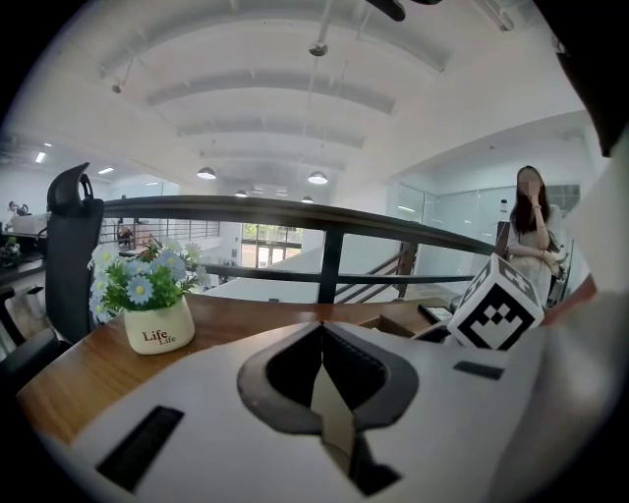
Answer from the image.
estimated depth of the point at [232, 122] ... 2.91 meters
farther from camera (the point at [285, 154] vs the point at [362, 142]) ... the point at [285, 154]
3D dist the point at [362, 142] to the point at [371, 152] ... 0.69 meters
the point at [371, 152] range from camera ... 3.34 meters
the point at [209, 139] to the point at [285, 154] straight line ... 2.45 meters
Euclidean distance the point at [211, 128] to the point at [339, 237] ... 5.07 meters
